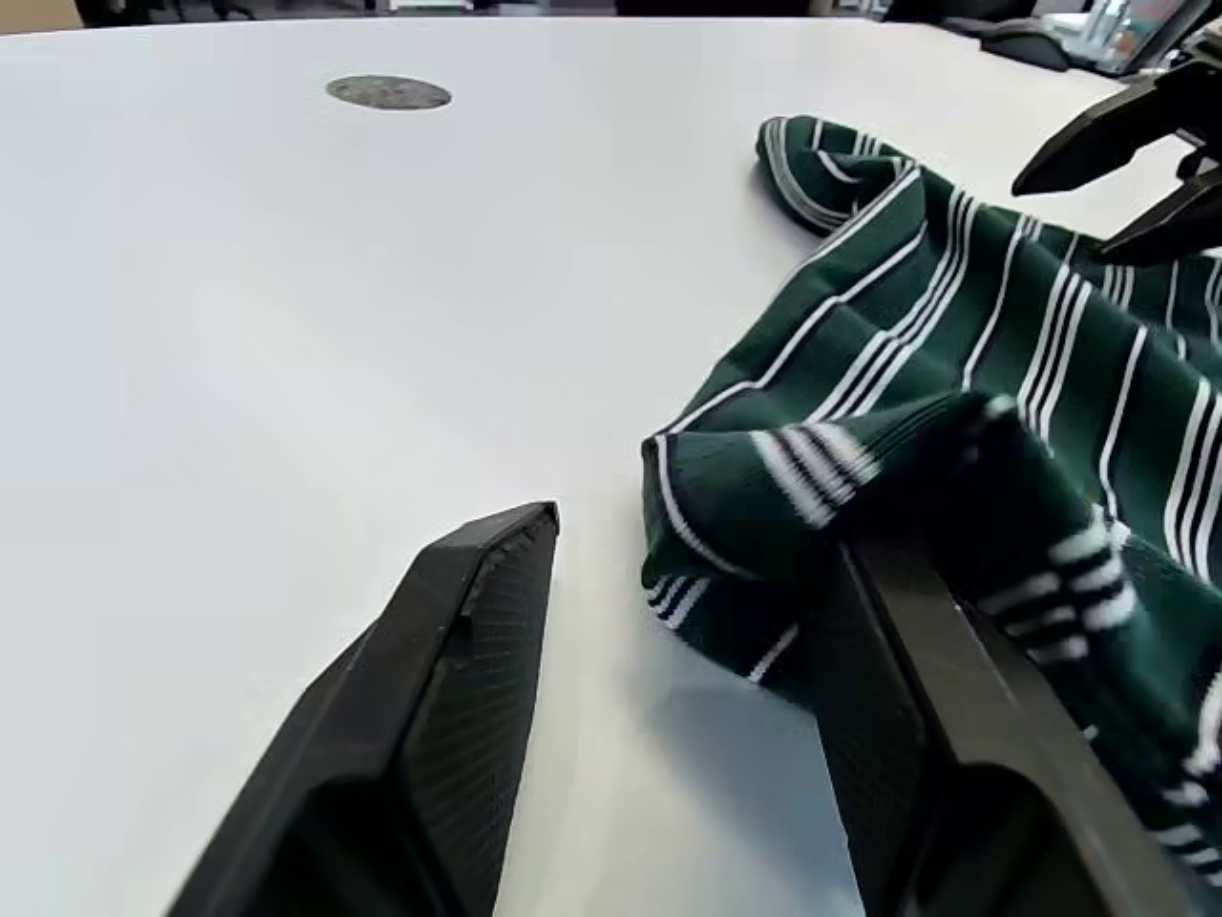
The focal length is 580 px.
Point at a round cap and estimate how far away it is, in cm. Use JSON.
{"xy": [386, 90], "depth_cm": 29.3}
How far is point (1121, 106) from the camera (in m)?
0.231
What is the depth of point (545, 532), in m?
0.094
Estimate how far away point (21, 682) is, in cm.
9.2
